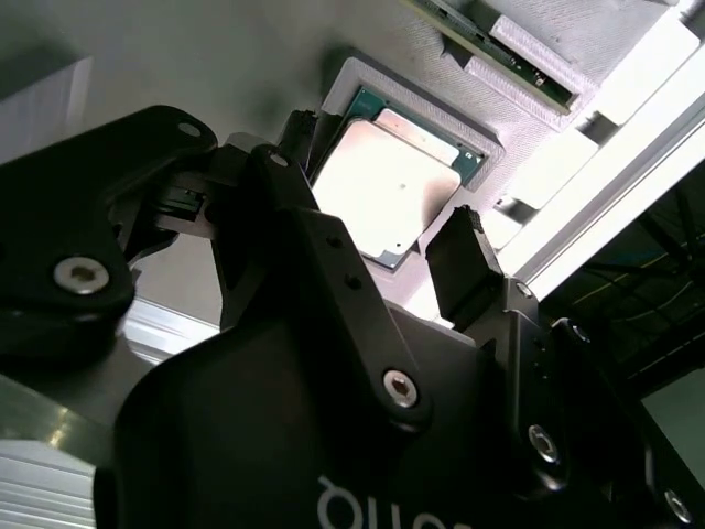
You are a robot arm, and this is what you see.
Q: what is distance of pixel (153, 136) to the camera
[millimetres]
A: Somewhere near 93 millimetres.
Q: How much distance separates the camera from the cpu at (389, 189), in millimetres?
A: Its depth is about 144 millimetres.
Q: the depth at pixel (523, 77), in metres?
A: About 0.116 metres from the camera.
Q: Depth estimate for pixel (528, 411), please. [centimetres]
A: Its depth is about 7.9 centimetres.
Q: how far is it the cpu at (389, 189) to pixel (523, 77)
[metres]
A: About 0.050 metres, straight-line.
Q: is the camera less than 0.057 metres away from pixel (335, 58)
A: no
